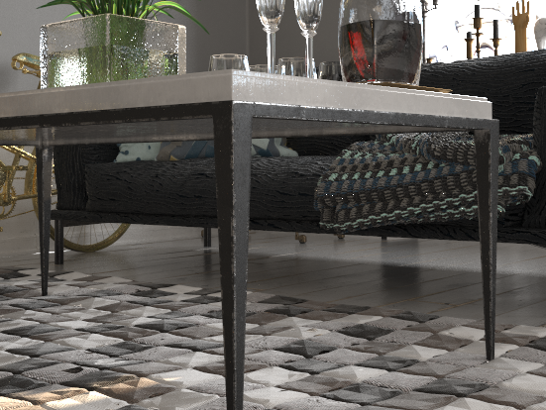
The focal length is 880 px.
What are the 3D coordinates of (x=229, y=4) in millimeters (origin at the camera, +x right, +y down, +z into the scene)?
(-250, -1147, 4961)

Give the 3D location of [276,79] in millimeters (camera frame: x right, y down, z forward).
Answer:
(5, -169, 1173)

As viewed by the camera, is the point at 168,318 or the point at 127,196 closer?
the point at 168,318

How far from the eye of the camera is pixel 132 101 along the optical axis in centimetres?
124

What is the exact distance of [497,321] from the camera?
2.13m

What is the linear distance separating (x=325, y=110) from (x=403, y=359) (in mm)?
626

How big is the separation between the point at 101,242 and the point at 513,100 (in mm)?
2108

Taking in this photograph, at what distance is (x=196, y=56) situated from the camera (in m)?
4.78

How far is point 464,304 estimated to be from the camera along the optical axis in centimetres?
241

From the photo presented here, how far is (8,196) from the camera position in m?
3.68

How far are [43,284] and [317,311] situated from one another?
861 mm

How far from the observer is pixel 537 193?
2240 mm

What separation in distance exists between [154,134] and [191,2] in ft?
9.60

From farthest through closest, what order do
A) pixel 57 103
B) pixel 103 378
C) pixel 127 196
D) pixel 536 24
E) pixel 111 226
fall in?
pixel 111 226, pixel 536 24, pixel 127 196, pixel 103 378, pixel 57 103

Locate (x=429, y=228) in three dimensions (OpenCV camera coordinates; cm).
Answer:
(43, 6, 239)

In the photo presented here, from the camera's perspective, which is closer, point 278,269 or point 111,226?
point 278,269

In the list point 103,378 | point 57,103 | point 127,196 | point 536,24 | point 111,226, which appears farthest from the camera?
point 111,226

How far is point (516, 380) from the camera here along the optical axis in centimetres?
147

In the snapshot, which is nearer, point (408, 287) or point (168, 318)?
point (168, 318)

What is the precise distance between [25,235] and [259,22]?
73.1 inches

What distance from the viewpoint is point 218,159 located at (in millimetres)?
1116

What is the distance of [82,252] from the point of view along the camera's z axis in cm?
401

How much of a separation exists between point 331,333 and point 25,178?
7.37ft
